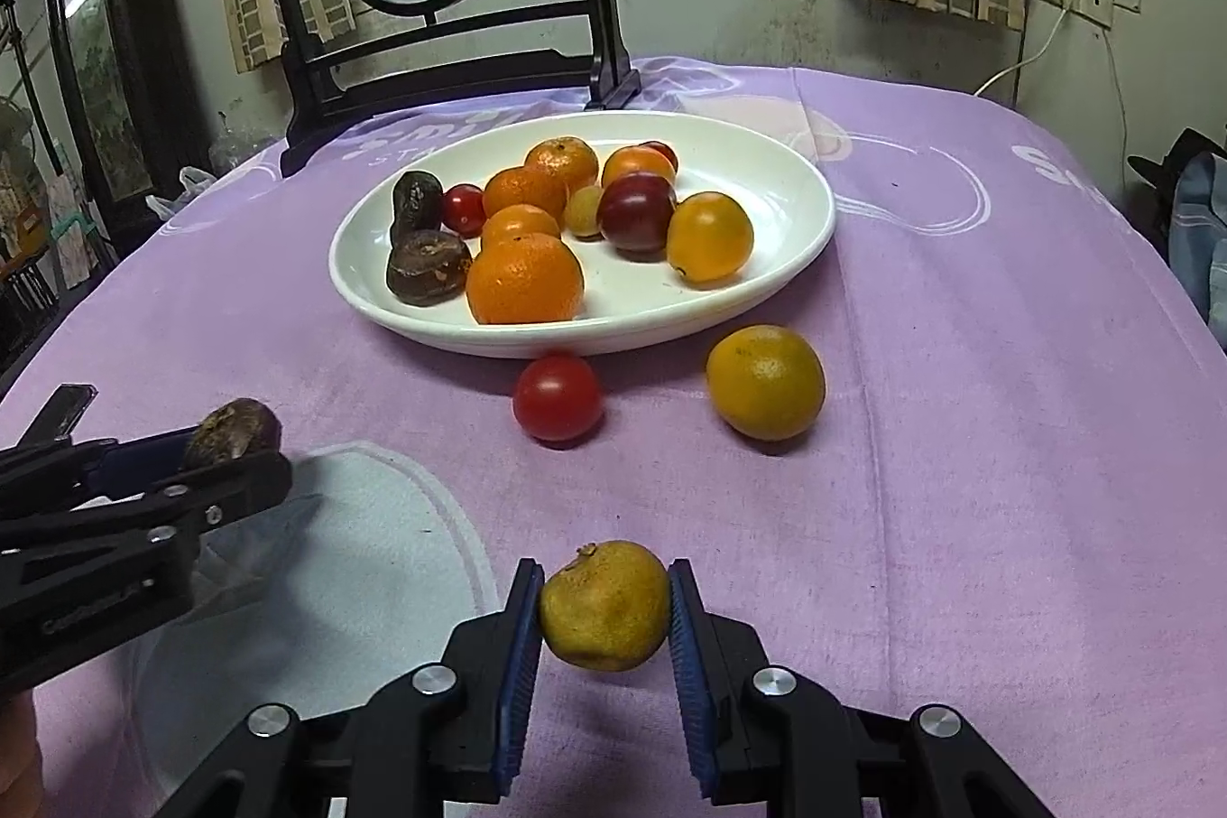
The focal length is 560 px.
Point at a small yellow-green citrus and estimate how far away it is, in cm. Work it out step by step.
Position in the image: (604, 604)
Edge pixels: (605, 542), (605, 672)
Apparent size = 672 - 542 = 130 px
True size: about 2.6 cm
Distance from the camera = focal length * true size / apparent size = 560 * 2.6 / 130 = 11.2 cm
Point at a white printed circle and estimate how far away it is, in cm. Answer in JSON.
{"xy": [351, 543], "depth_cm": 17.4}
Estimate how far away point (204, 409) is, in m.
0.23
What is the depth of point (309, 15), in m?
0.82
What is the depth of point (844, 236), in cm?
25.3
